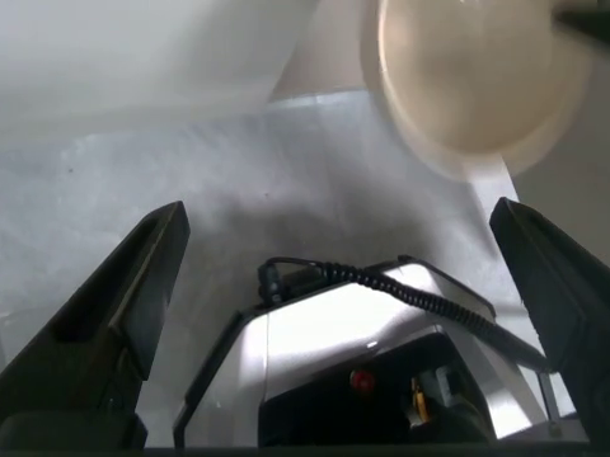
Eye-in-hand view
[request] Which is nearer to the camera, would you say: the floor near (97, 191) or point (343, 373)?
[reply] point (343, 373)
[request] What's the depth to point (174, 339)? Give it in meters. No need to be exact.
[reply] 0.68m
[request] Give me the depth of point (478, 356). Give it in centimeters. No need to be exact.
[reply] 55cm
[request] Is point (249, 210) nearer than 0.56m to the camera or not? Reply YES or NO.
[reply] NO
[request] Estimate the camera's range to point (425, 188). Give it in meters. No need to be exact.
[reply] 0.80m
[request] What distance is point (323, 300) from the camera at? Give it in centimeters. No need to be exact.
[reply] 48cm
